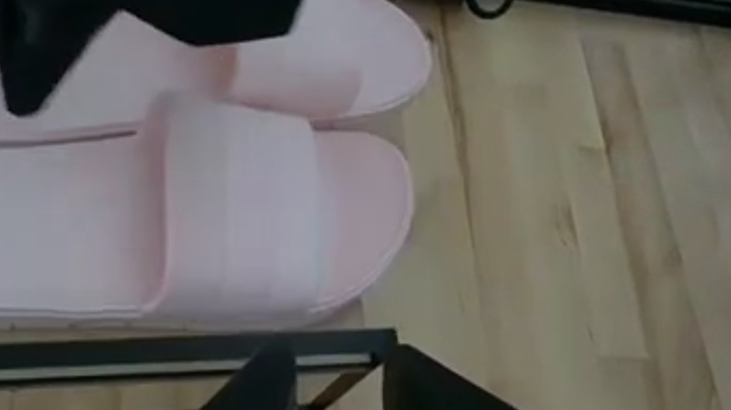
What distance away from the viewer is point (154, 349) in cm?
28.1

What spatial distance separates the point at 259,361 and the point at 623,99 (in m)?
0.647

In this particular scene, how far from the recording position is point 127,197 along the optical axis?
0.969 ft

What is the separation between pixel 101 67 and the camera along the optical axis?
336mm

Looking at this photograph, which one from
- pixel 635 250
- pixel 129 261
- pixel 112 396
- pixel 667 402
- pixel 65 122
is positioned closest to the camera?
pixel 129 261

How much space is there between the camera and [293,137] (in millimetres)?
316

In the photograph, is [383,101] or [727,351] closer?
[383,101]

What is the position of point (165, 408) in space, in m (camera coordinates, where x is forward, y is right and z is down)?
(0.426, -0.129, 0.132)

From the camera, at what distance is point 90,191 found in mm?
294

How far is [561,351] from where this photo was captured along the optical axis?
53.0 centimetres

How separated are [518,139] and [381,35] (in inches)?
10.11

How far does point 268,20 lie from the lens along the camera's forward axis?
0.740 feet

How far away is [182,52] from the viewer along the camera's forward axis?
0.340 metres

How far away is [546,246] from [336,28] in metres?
0.274

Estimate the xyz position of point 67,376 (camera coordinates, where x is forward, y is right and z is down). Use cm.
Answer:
(27.9, -12.8, 7.4)

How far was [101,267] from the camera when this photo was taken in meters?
0.280

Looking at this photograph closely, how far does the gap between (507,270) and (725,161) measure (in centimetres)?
26.5

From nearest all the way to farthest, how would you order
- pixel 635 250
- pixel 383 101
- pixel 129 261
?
pixel 129 261 < pixel 383 101 < pixel 635 250

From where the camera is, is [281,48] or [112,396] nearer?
[281,48]

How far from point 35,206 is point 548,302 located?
1.285ft

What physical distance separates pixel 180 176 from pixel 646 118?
1.705 ft

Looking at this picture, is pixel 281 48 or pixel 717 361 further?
pixel 717 361

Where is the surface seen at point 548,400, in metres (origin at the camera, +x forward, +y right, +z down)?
(0.506, 0.129, 0.141)
